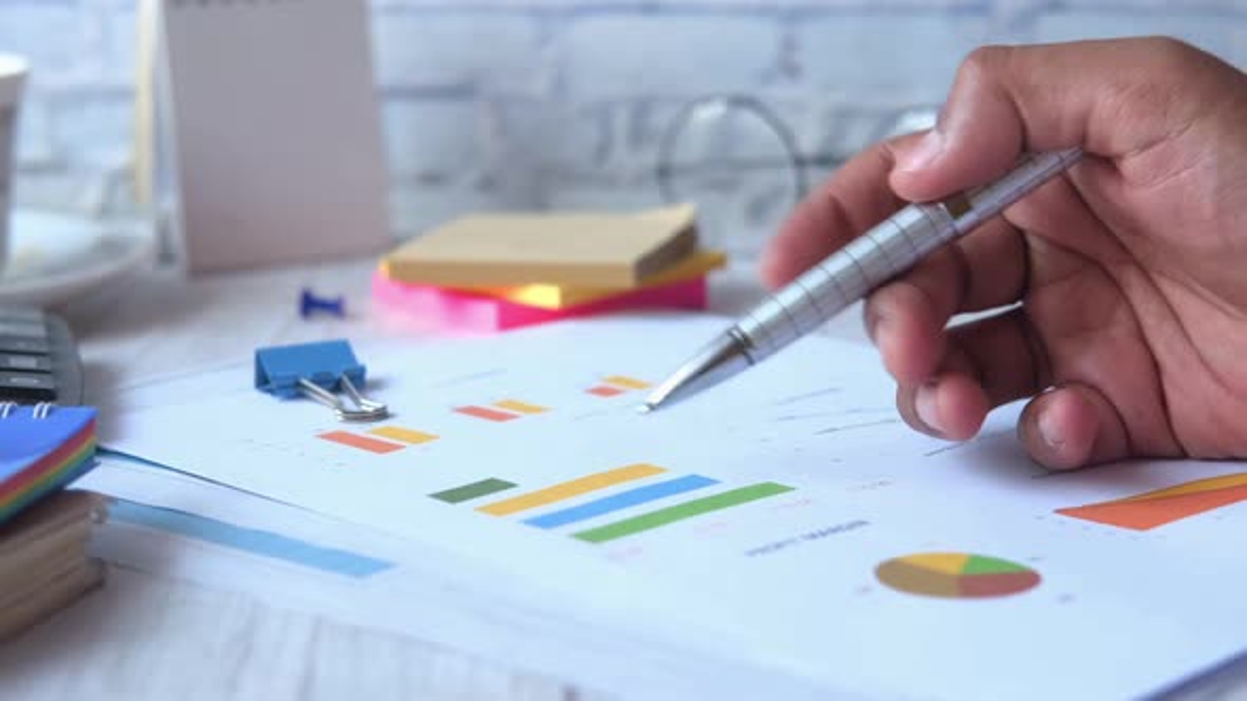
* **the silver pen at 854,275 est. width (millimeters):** 12
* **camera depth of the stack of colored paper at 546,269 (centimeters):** 68.4
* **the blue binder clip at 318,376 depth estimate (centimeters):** 60.8
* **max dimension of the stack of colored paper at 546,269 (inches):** 4.1
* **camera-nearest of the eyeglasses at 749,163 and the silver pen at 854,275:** silver pen
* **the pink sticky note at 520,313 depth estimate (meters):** 0.683
